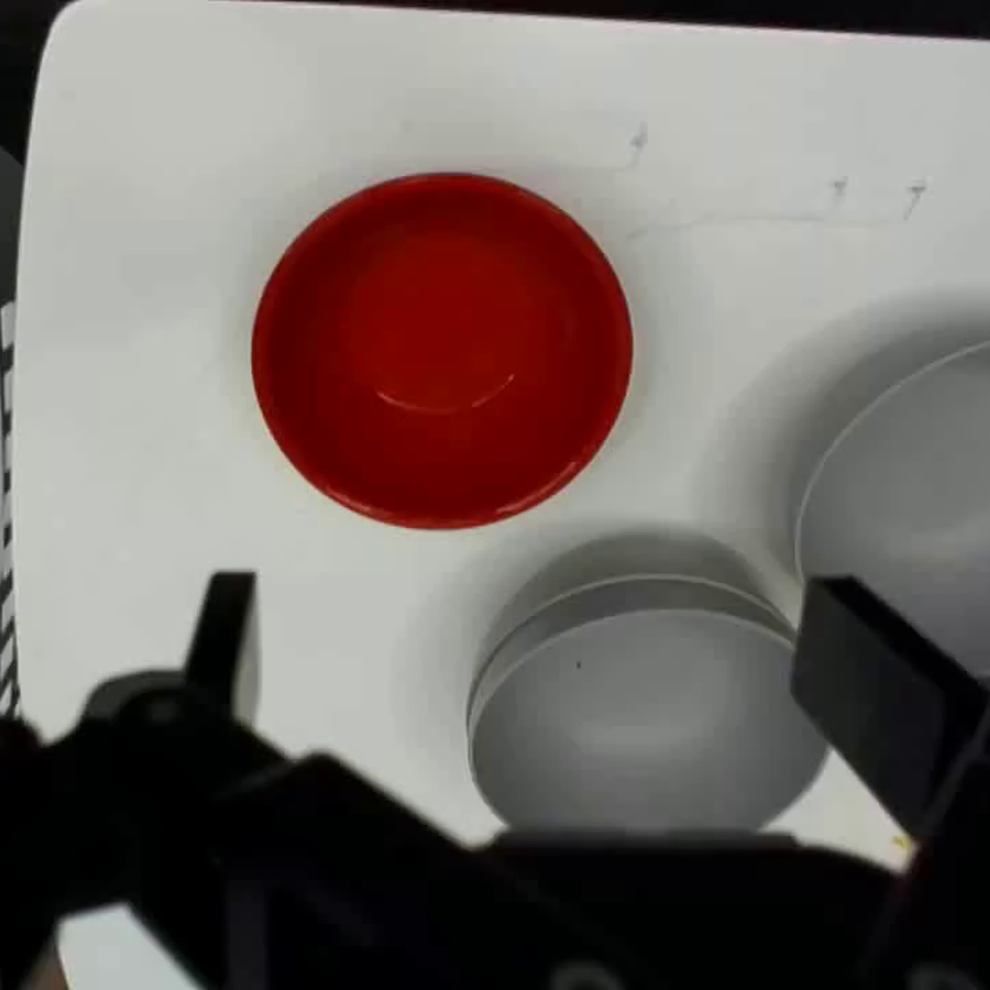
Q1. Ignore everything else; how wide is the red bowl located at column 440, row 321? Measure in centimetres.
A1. 16.2cm.

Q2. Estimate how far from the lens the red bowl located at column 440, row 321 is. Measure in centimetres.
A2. 48.2cm.

